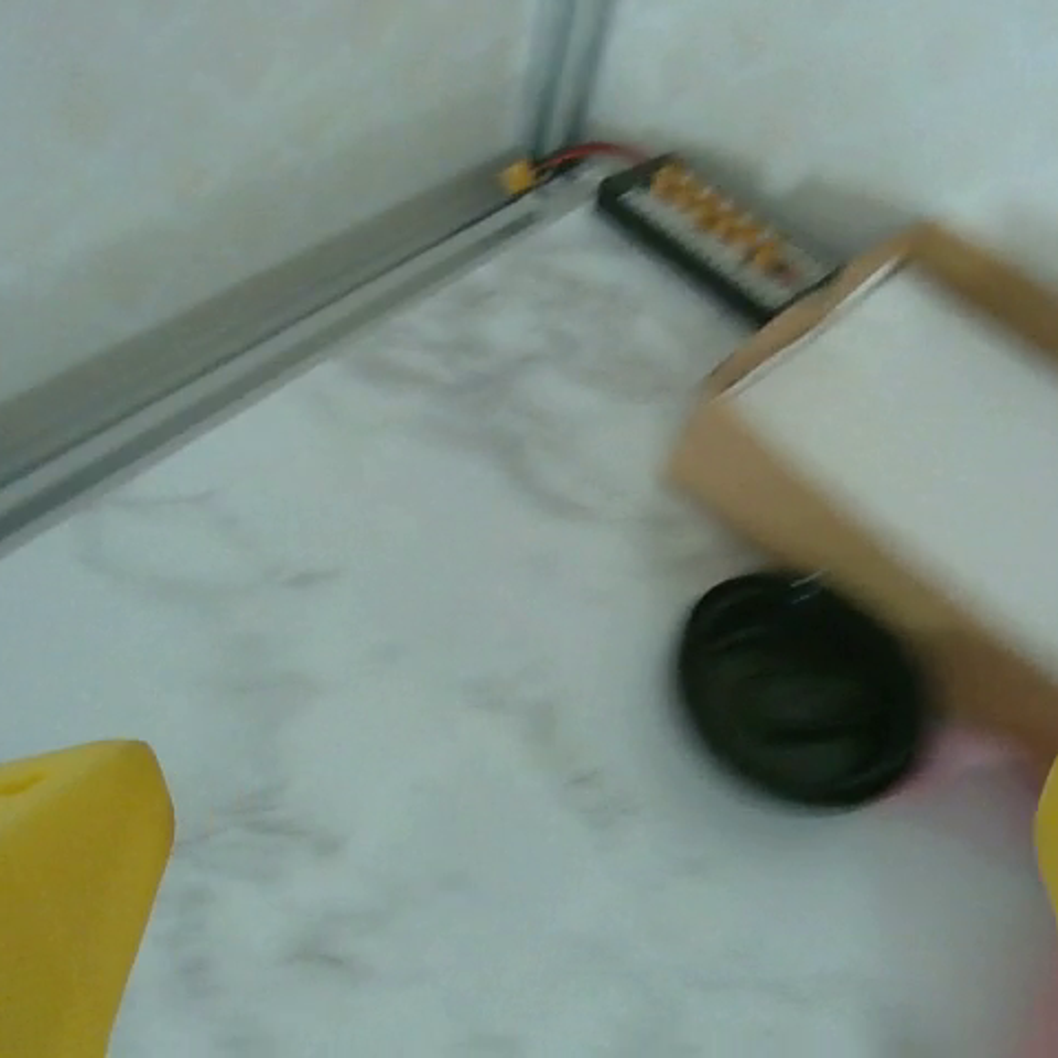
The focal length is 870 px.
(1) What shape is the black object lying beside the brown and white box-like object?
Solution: It is round.
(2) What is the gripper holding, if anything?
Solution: Nothing visible
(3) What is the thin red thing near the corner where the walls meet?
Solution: A red wire
(4) Is the round black disc at [801, 691]'s width bigger than 5 cm?
Solution: Yep
